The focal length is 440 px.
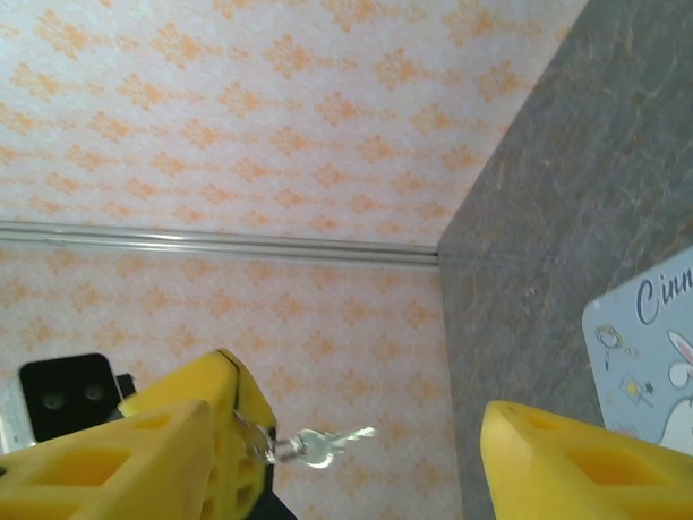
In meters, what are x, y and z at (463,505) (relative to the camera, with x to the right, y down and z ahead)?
(0.171, 0.358, 0.644)

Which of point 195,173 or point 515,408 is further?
point 195,173

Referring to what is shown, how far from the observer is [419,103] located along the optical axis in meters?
0.554

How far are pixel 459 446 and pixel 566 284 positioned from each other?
366mm

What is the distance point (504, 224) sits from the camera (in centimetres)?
56.3

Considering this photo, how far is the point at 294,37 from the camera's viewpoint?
0.474m

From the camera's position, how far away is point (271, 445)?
17.3cm

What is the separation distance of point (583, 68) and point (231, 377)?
0.428 meters

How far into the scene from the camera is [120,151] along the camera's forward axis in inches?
25.28

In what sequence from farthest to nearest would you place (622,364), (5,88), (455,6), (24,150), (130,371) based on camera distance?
1. (130,371)
2. (24,150)
3. (5,88)
4. (455,6)
5. (622,364)

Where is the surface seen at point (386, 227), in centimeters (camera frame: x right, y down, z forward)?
(7.5, -6.1, 82.8)

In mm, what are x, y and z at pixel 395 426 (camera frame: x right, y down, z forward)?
(84, 285, 759)

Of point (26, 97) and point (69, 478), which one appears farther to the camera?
point (26, 97)

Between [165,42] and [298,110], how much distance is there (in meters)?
0.169

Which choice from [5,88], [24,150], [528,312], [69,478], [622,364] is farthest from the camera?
[24,150]

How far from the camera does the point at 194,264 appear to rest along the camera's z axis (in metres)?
0.848

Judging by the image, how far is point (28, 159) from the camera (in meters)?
0.660

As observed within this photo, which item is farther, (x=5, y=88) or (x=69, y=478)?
(x=5, y=88)

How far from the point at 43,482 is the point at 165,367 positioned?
761mm

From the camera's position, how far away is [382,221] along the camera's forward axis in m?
0.811

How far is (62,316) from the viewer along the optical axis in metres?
0.778

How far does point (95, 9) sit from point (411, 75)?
343mm

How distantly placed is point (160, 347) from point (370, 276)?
1.334 feet
